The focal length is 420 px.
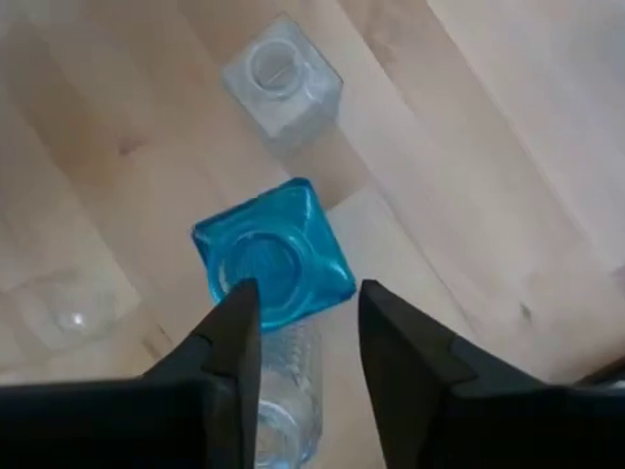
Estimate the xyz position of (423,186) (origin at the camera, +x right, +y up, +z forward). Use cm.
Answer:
(7.6, 3.3, 30.1)

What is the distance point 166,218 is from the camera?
1.005ft

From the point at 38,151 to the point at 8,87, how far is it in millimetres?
54

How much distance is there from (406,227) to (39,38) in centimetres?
30.4

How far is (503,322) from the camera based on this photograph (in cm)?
30.5

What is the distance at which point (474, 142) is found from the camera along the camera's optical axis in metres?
0.300

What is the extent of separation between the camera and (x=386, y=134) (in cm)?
30.0

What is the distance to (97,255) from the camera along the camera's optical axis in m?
0.309

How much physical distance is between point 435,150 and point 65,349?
314 millimetres

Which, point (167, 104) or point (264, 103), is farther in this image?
point (167, 104)

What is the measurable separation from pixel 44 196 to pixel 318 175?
8.21 inches

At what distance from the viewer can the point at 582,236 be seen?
30.2cm

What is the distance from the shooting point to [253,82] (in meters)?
0.218

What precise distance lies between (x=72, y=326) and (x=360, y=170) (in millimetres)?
248

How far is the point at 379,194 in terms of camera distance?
30.2cm

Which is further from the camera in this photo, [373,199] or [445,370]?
[373,199]

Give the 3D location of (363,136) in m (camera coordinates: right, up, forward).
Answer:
(0.035, 0.069, 0.300)

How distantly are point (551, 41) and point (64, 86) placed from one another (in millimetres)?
345

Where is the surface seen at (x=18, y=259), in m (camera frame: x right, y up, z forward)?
(-0.229, -0.020, 0.311)

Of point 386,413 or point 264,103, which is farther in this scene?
point 264,103

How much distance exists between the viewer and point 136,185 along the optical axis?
12.02 inches

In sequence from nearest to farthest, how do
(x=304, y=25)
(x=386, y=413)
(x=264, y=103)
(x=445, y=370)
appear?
(x=445, y=370), (x=386, y=413), (x=264, y=103), (x=304, y=25)

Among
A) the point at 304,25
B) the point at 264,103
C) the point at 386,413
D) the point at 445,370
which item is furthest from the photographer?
the point at 304,25
